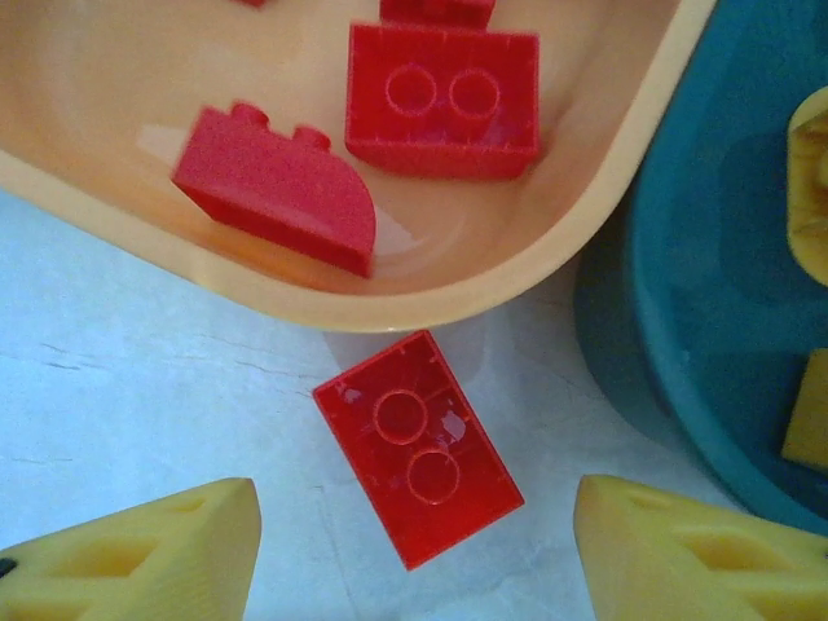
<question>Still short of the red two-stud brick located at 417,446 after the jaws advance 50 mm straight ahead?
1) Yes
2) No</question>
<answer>2</answer>
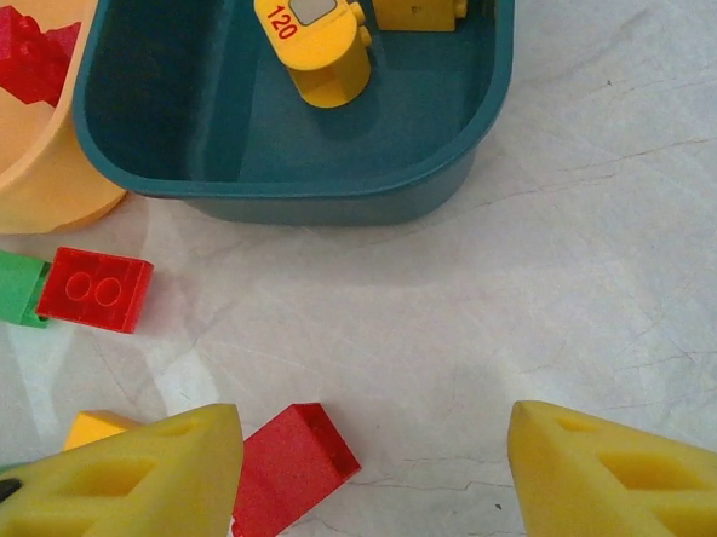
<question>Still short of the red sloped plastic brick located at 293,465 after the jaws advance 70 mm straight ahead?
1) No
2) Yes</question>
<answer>1</answer>
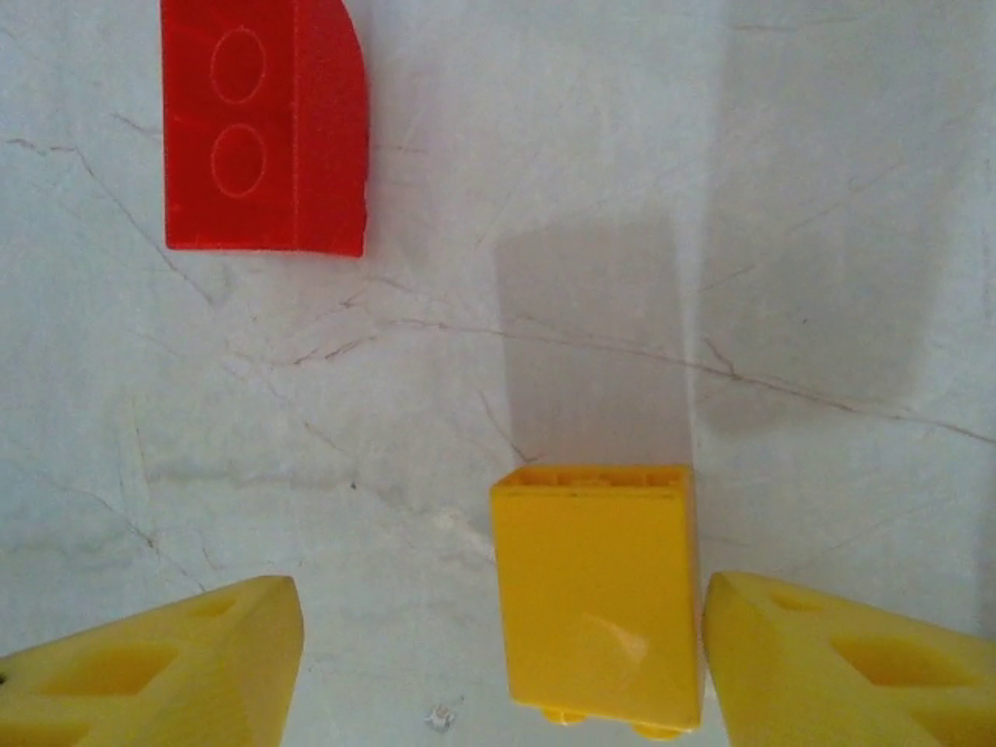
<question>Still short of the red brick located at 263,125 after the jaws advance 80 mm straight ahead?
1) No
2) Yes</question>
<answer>1</answer>
